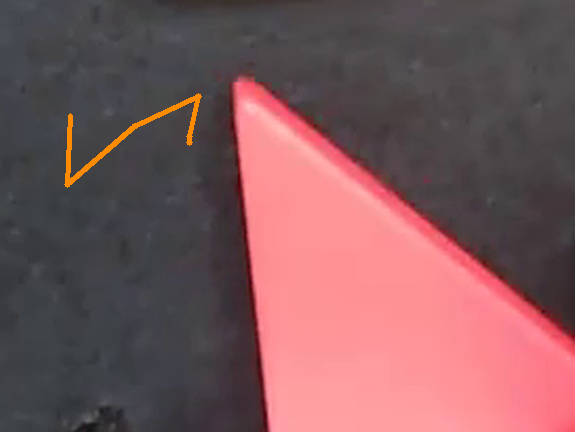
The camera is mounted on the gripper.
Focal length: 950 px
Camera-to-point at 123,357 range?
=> The distance from the camera to the point at 123,357 is 5.1 inches.
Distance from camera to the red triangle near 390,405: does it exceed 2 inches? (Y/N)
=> Y.
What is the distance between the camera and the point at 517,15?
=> From the lens, the point at 517,15 is about 4.2 inches away.
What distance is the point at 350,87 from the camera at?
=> The point at 350,87 is at a depth of 4.4 inches.
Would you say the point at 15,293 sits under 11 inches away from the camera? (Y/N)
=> Y.
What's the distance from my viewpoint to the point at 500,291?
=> The point at 500,291 lies at roughly 4.4 inches from the camera.
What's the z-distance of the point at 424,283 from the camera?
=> The estimated depth of the point at 424,283 from the camera is 4.4 inches.
